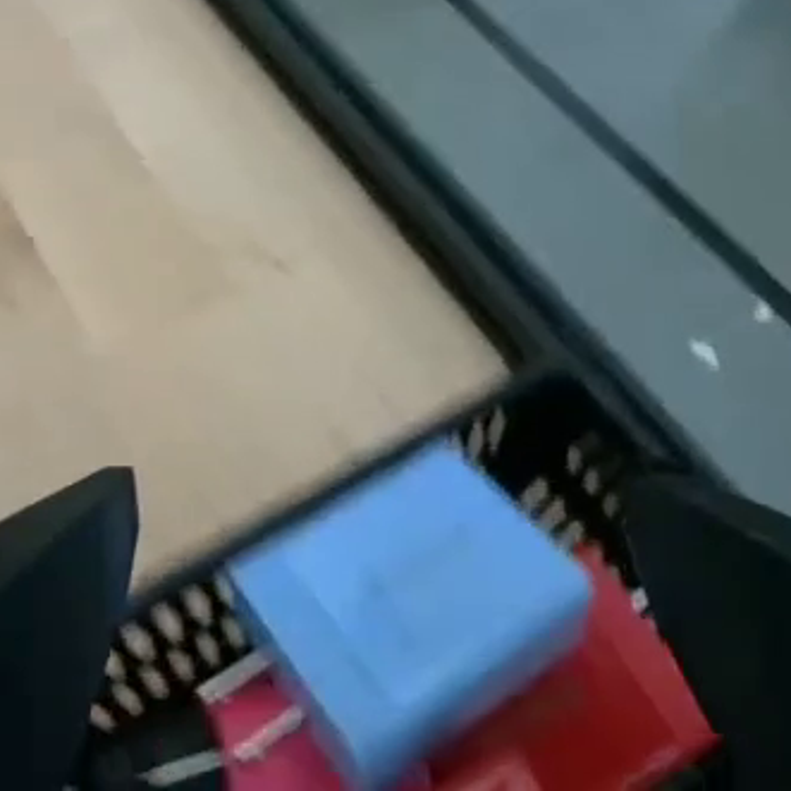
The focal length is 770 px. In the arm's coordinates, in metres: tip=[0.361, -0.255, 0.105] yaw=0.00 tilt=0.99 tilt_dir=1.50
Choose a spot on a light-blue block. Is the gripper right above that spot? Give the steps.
Light-blue block: pixel (409, 589)
Going straight down, the gripper lands at: (340, 594)
Offset right in the image ≈ 0.013 m
Offset up in the image ≈ 0.001 m
Image right, in the arm's axes = (cos(yaw), sin(yaw)) = (cos(0.00), sin(0.00)) = (1.000, 0.000)
Image up, in the arm's axes = (-sin(yaw), cos(yaw)) = (0.000, 1.000)
Move = offset right × image right + offset up × image up = 0.013 × (1.000, 0.000) + 0.001 × (0.000, 1.000) = (0.013, 0.001) m
New position = tip + move = (0.361, -0.255) + (0.013, 0.001) = (0.374, -0.254) m
Distance to move = √(0.013² + 0.001²) = 0.013 m
Lined up (within 0.02 m)? 0.013 < 0.02, so yes
